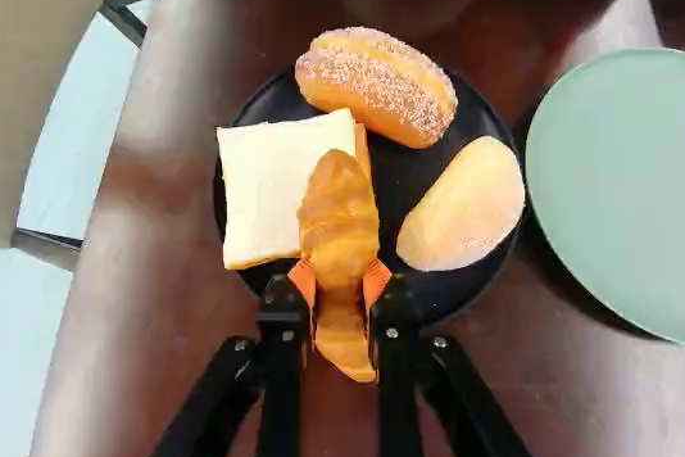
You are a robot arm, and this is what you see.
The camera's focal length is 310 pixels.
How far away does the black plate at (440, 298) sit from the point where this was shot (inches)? Roughly 9.2 in from the viewpoint.
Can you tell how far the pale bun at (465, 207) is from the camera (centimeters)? Maybe 20.6 cm.
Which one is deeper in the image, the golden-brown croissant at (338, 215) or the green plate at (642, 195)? The green plate is the more distant one.
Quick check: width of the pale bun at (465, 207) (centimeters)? Looks like 6.2 cm.
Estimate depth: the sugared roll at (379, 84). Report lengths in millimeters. The sugared roll at (379, 84) sits about 227 mm away.
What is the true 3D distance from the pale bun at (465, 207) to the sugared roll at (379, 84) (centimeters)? I'd say 11.0 cm.
